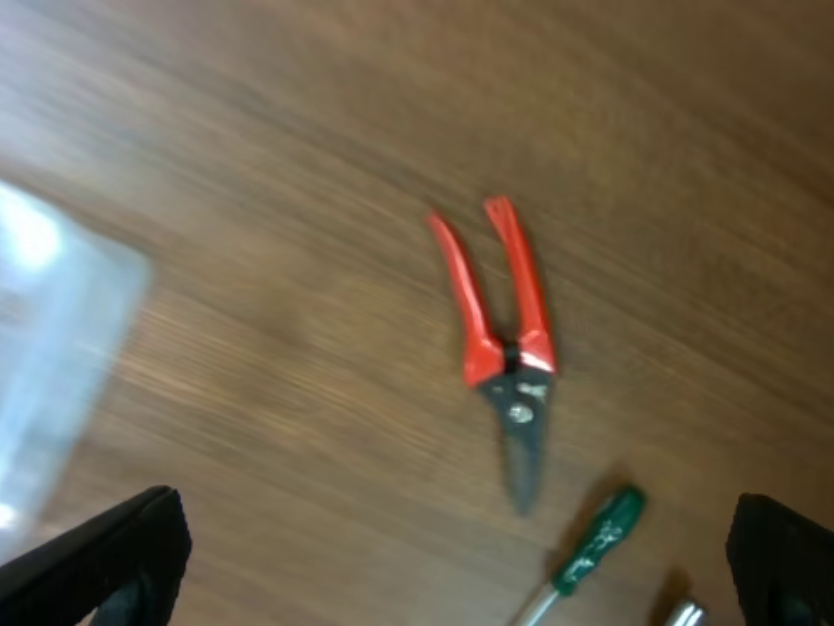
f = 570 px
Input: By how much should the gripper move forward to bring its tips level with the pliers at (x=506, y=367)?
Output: 7.7 inches
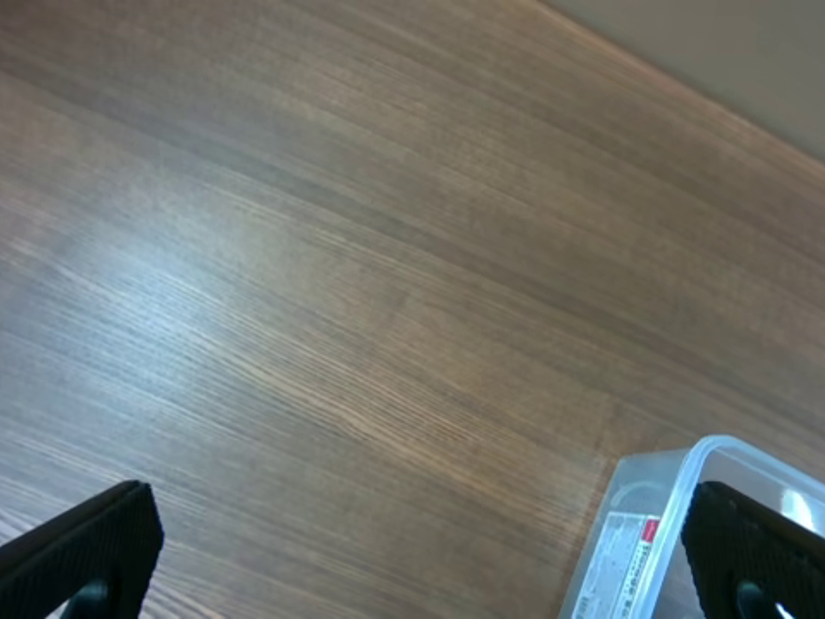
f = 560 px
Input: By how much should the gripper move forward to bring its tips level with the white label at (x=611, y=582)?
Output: 5.4 inches
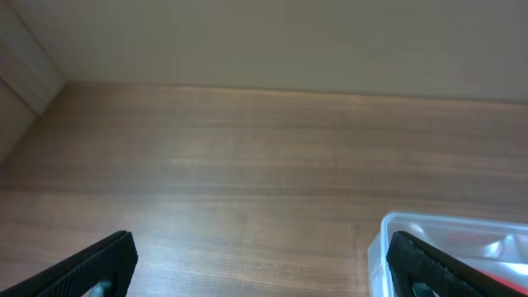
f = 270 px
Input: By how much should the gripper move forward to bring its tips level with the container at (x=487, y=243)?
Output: 8.2 inches
